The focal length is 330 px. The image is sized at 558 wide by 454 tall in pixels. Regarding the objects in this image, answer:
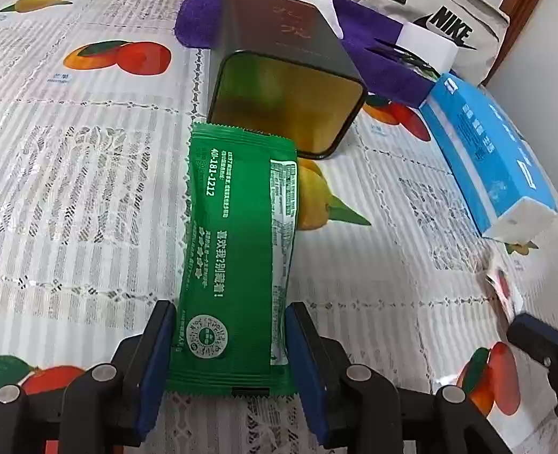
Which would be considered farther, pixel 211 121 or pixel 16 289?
pixel 211 121

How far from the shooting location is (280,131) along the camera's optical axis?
0.183 m

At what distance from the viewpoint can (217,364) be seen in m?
0.110

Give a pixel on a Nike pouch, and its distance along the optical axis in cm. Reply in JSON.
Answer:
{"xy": [432, 10], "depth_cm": 39.6}

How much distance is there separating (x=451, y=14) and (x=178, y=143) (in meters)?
0.512

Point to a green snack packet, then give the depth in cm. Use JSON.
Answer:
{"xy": [239, 241], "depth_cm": 13.3}

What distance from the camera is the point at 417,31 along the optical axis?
1.191 feet

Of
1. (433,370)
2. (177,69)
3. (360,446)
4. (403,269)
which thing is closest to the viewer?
(360,446)

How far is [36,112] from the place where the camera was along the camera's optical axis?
0.149 m

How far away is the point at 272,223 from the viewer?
5.61 inches

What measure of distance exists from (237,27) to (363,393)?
0.561 ft

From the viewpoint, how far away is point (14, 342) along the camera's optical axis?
0.089m

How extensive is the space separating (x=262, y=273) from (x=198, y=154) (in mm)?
63

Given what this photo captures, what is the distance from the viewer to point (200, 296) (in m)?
0.117

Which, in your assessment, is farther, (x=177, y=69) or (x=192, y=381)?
(x=177, y=69)

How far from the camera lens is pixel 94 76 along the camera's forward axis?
182 millimetres

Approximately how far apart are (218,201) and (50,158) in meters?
0.095

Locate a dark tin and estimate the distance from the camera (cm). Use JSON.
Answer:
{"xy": [282, 80], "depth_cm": 15.3}

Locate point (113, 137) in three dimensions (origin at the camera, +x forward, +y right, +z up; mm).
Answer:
(159, -90, 50)

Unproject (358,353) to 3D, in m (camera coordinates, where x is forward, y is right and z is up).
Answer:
(0.142, 0.038, -0.058)
